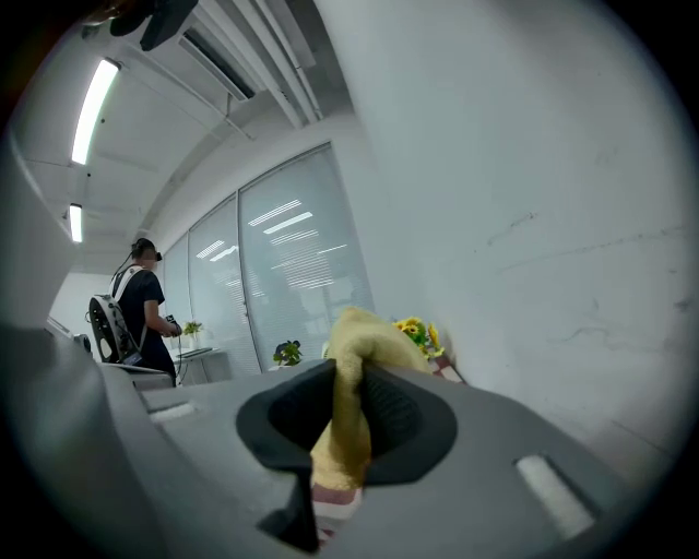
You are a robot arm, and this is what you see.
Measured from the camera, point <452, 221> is 28.8 cm away.
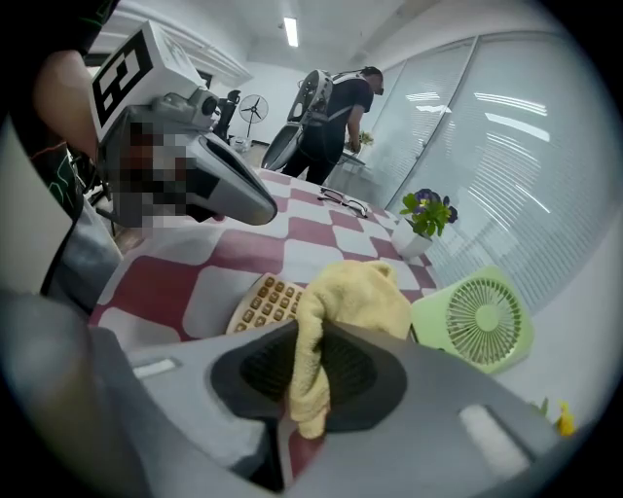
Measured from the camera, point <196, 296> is 11.1 cm away.
